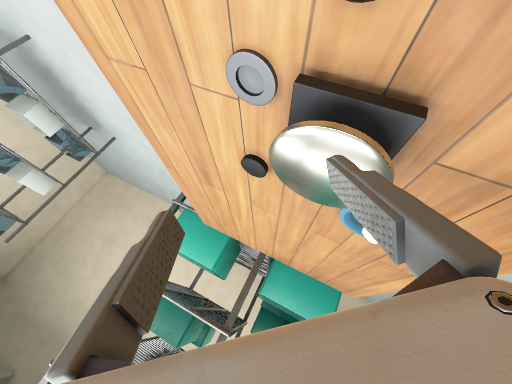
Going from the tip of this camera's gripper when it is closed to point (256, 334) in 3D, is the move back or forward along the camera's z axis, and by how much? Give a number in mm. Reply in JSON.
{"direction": "back", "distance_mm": 100}

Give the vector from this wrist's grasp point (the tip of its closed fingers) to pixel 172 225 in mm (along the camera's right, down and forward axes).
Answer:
(-50, 17, -5)

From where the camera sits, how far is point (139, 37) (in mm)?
391

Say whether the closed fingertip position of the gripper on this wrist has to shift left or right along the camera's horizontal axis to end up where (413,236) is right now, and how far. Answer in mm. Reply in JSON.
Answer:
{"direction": "right", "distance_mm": 55}

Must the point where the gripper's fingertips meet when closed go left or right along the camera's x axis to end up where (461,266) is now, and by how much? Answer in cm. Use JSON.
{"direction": "right", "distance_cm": 5.5}

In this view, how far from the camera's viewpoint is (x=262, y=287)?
58.16 inches

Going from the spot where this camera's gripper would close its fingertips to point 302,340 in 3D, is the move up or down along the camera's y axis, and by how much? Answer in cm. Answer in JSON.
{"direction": "down", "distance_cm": 2.3}

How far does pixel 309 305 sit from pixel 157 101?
1423 mm

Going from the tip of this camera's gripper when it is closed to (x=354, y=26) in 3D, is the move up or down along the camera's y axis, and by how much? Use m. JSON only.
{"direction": "up", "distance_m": 0.183}

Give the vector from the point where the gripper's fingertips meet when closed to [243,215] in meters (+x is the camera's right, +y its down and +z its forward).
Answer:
(-0.050, 0.096, 0.790)

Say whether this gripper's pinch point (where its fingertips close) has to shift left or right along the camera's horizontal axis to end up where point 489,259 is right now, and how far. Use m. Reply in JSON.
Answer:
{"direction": "right", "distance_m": 0.061}

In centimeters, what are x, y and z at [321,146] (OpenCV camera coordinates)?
(8.0, -5.6, 26.9)

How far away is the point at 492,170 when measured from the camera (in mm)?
294

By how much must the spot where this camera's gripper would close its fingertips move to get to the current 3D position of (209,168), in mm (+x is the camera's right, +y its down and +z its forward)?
(-146, -80, 561)

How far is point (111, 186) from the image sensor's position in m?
5.699

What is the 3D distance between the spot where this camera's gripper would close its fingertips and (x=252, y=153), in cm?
39.0

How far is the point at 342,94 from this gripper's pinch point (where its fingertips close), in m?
0.206

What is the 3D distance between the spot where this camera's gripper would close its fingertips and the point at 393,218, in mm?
87

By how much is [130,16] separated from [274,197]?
502 millimetres

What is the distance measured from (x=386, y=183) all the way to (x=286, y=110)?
30.9cm
